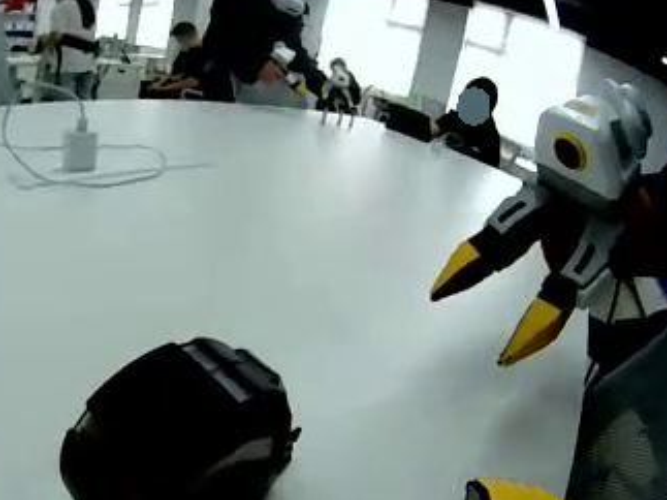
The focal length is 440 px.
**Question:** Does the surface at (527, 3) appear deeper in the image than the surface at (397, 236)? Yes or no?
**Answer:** yes

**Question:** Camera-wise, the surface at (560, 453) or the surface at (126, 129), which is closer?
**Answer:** The surface at (560, 453) is nearer the lens.

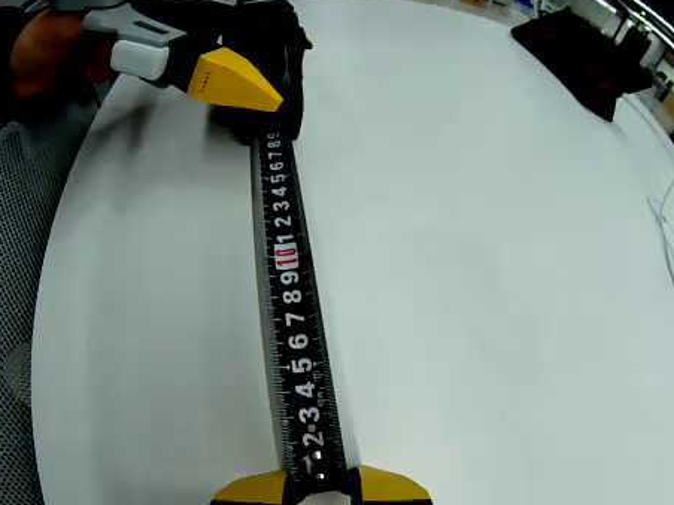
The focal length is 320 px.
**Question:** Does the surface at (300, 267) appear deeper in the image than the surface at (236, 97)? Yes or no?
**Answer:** no

